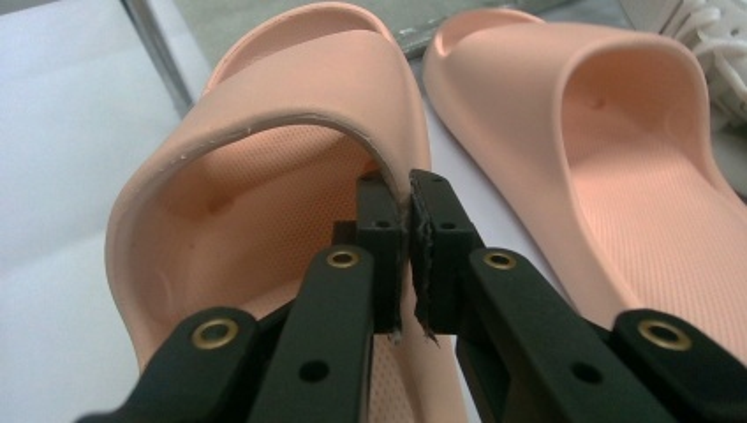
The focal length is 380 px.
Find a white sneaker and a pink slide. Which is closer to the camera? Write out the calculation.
White sneaker: pixel (703, 22), depth ~ 19.6 cm
Pink slide: pixel (571, 101), depth ~ 22.8 cm
Compare the depths: 19.6 < 22.8
Closer to the camera: white sneaker
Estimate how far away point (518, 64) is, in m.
0.18
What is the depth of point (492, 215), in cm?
21.0
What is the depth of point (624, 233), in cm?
16.9
